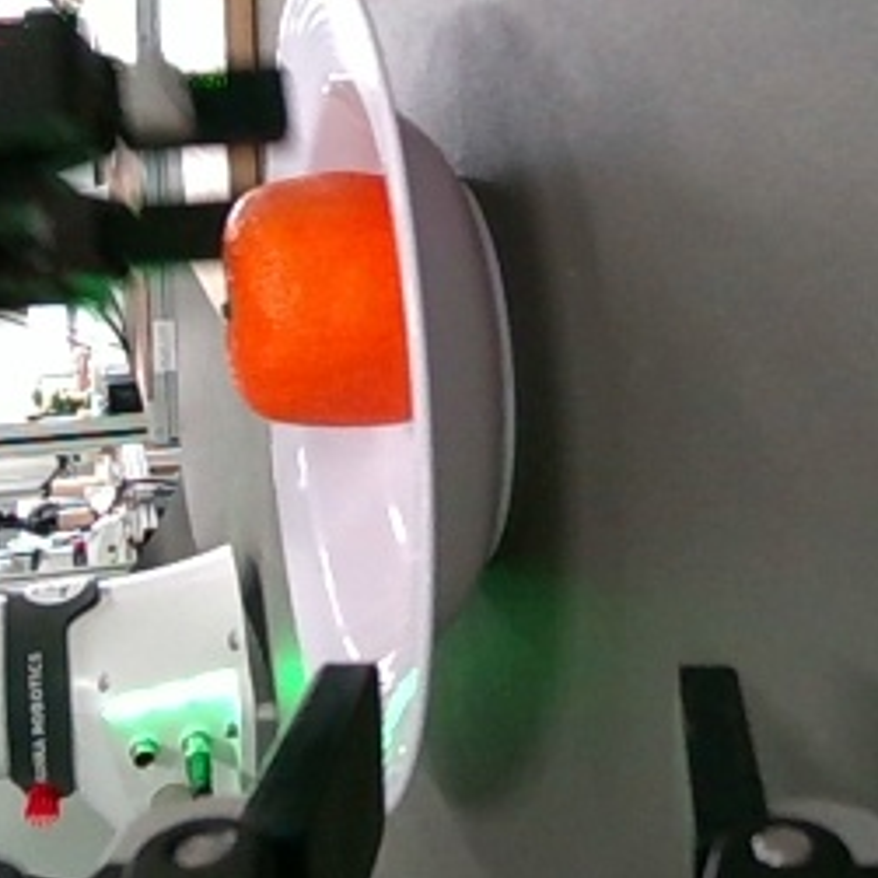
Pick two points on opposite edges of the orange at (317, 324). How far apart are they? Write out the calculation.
True size: about 6.0 cm
Endpoints: (305, 176), (326, 423)
Size in the image = sqrt((326 - 305)^2 + (423 - 176)^2) = 248 px
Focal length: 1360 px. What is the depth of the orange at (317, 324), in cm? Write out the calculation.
Depth = focal length * true size / size in the image = 1360 * 6.0 / 248 = 32.9 cm
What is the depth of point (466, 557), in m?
0.287
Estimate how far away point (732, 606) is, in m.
0.211
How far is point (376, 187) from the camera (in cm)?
32.6
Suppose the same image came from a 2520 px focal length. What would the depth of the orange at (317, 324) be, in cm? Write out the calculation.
Depth = focal length * true size / size in the image = 2520 * 6.0 / 248 = 61.0 cm
